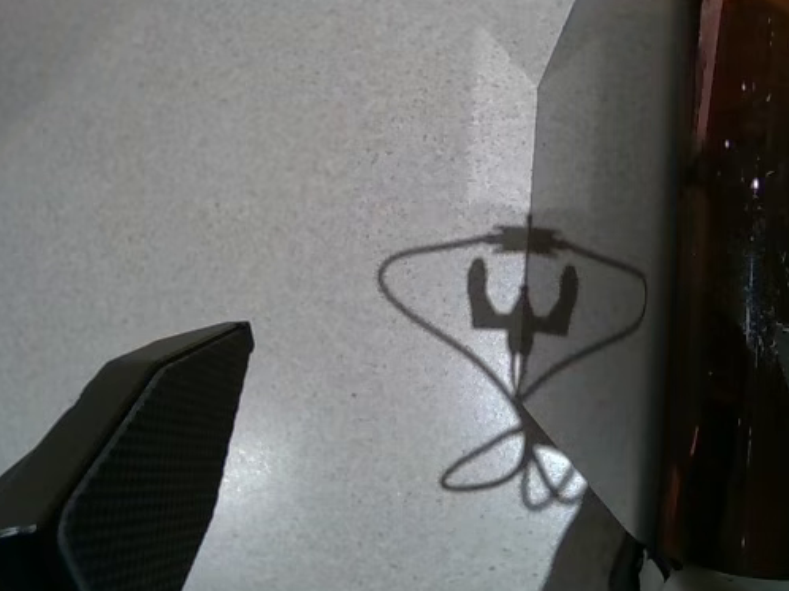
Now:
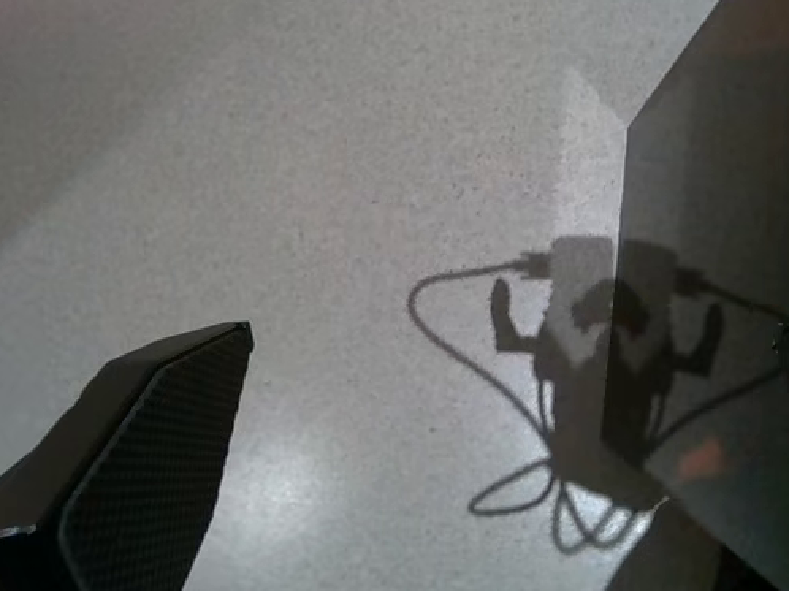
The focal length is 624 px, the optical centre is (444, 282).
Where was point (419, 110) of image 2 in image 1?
[331, 74]
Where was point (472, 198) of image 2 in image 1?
[387, 163]
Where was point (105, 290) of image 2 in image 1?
[17, 269]
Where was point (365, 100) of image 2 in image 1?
[277, 66]
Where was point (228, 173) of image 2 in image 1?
[140, 144]
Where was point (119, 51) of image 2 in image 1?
[20, 18]
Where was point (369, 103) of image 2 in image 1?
[281, 69]
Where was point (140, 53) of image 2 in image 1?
[42, 20]
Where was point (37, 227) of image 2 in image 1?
out of view
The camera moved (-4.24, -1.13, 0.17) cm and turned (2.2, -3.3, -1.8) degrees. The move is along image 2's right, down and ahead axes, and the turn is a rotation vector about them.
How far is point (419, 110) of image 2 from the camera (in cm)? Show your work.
Same point in image 1: (331, 74)
Lens distortion: small
With the camera's turn undone = (331, 74) rotated by (-2.2, 3.3, 1.8) degrees = (375, 99)
Disparity in x = 375 − 419 = -44 px
Pixels from centre = 375 − 444 = -69 px
Depth = (focal length × move right − pixels from centre × move ahead) ÷ disparity = (624 × (-4.24) − (-69) × 0.17) ÷ (-44) = (-2645.76 − (-11.73)) ÷ (-44) = -2634.03 ÷ (-44) = 59.9 cm
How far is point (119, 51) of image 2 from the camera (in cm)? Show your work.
Same point in image 1: (20, 18)
Lens distortion: too large to triangulate
Depth by eye ≈ 68.6 cm
